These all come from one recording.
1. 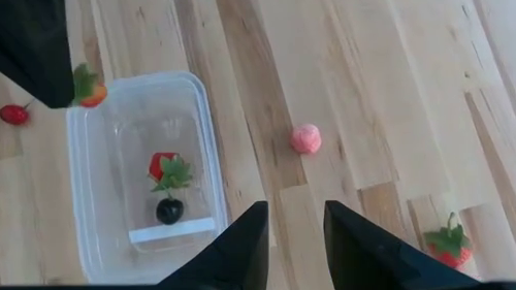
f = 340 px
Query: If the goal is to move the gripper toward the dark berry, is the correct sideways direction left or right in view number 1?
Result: left
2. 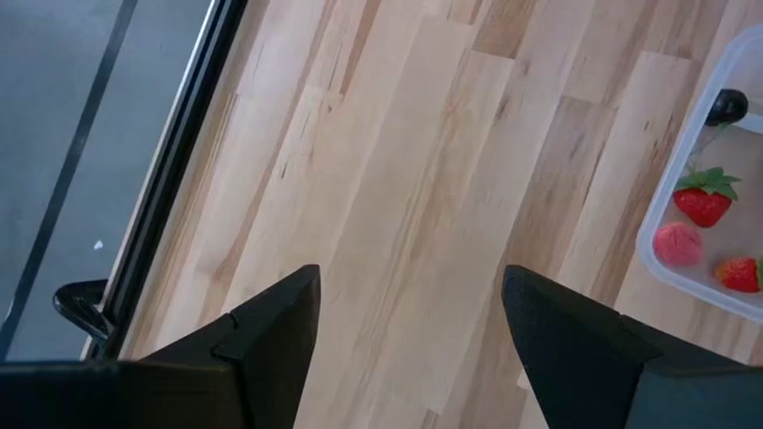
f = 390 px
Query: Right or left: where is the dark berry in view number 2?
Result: right
